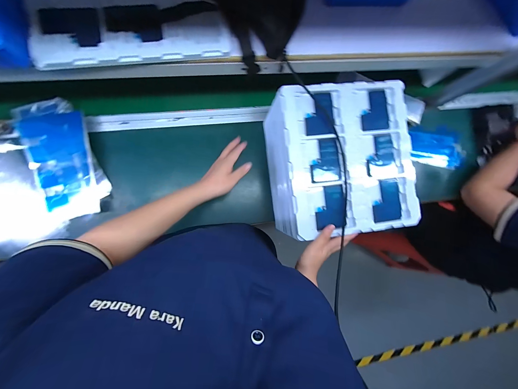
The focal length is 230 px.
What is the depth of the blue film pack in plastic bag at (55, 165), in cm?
56.7
